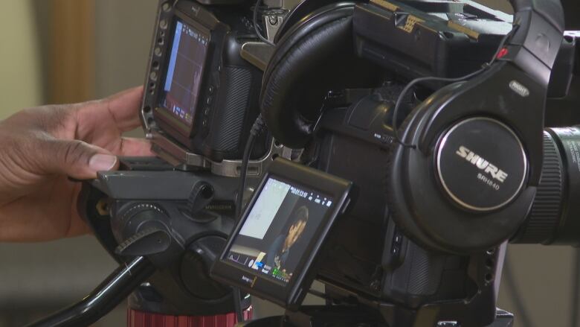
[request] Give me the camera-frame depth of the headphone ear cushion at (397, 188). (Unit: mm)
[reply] 864mm
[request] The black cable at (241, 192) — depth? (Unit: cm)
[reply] 110.2cm
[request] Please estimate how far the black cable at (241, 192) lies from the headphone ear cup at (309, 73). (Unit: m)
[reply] 0.146m
